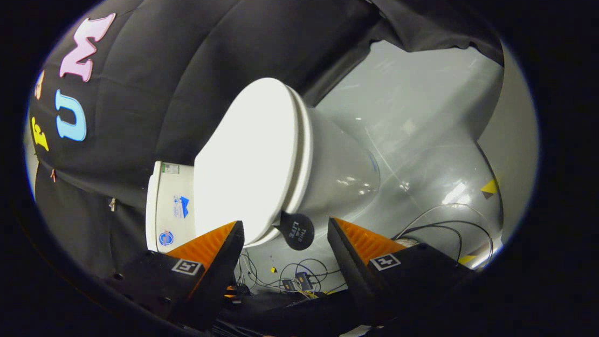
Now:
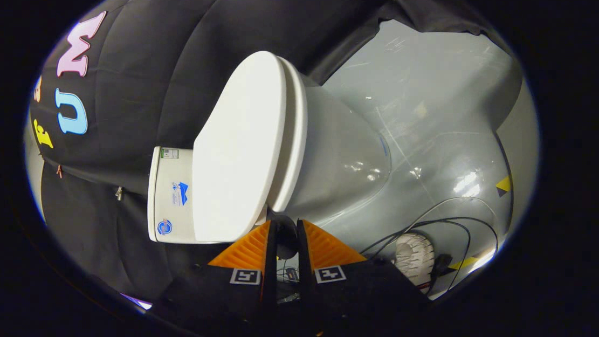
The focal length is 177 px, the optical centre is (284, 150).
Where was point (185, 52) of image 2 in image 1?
[189, 69]
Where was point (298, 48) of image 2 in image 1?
[295, 70]
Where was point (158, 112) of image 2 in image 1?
[158, 127]
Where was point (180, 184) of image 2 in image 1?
[181, 198]
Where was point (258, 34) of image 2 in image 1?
[259, 57]
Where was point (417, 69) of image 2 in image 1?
[404, 90]
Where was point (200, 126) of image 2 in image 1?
[201, 144]
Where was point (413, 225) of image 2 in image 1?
[404, 232]
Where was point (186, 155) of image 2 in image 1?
[187, 171]
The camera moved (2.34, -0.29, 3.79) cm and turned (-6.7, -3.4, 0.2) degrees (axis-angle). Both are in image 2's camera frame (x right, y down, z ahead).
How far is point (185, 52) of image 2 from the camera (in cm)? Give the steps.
Same point in image 1: (189, 69)
Lens distortion: too large to triangulate
Depth ≈ 40.9 cm
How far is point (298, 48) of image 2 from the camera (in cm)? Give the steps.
Same point in image 1: (295, 70)
Lens distortion: too large to triangulate
Depth ≈ 50.9 cm
